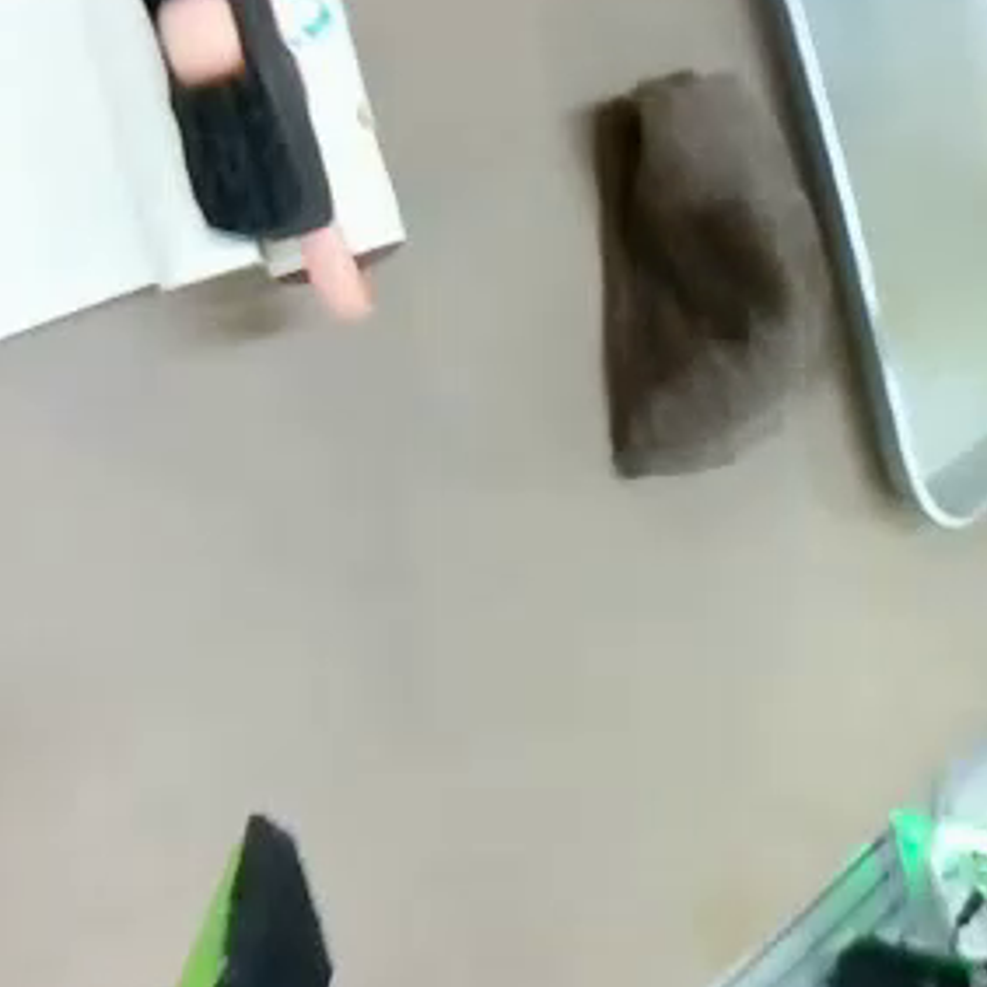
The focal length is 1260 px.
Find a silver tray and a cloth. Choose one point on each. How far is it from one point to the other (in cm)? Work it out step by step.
Silver tray: pixel (943, 127), depth ≈ 73.9 cm
Cloth: pixel (712, 250), depth ≈ 50.0 cm
Difference across the image ≈ 20.2 cm
Depth difference = 73.9 − 50.0 = 23.9 cm
Total distance = √(difference across the image² + depth difference²) = √(20.2² + 23.9²) = 31.3 cm
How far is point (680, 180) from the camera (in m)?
0.49
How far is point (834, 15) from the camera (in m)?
0.66
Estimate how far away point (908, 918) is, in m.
0.92
